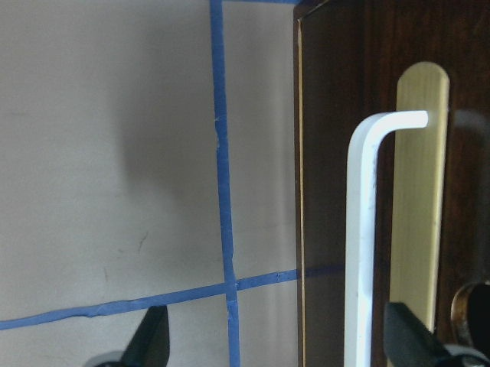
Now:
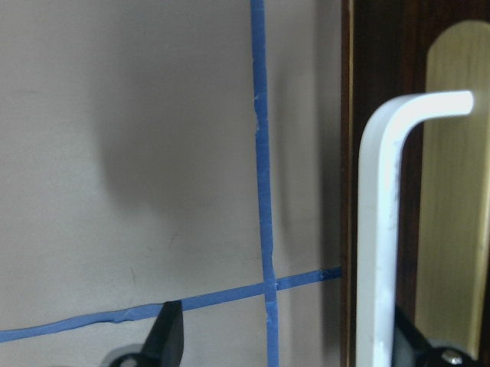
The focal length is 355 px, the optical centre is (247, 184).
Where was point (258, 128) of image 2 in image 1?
[218, 146]
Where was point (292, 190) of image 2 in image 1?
[250, 201]
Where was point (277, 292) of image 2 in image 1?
[237, 292]
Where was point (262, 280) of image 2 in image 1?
[223, 281]
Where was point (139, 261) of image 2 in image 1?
[112, 261]
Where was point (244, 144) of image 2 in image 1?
[206, 159]
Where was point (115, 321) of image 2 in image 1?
[89, 315]
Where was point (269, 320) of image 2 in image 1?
[230, 318]
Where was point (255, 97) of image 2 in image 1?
[216, 118]
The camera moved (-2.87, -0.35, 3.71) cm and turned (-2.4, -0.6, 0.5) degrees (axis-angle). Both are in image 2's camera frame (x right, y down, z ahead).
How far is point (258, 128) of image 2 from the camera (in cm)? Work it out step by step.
In image 1: (218, 146)
Lens distortion: small
Without the rotation = (218, 146) rotated by (2.4, 0.6, -0.5) degrees = (221, 131)
Shift in x = 221 - 258 = -37 px
Pixels from centre = 221 - 247 = -26 px
Depth = (focal length * move right - pixels from centre * move ahead) / shift = (355 * (-2.87) - (-26) * 3.71) / (-37) = (-1018.85 - (-96.46)) / (-37) = -922.39 / (-37) = 24.9 cm
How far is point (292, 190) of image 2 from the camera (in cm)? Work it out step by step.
In image 1: (250, 201)
Lens distortion: small
Without the rotation = (250, 201) rotated by (2.4, 0.6, -0.5) degrees = (254, 186)
Shift in x = 254 - 292 = -38 px
Pixels from centre = 254 - 247 = 7 px
Depth = (focal length * move right - pixels from centre * move ahead) / shift = (355 * (-2.87) - 7 * 3.71) / (-38) = (-1018.85 - 25.97) / (-38) = -1044.82 / (-38) = 27.5 cm
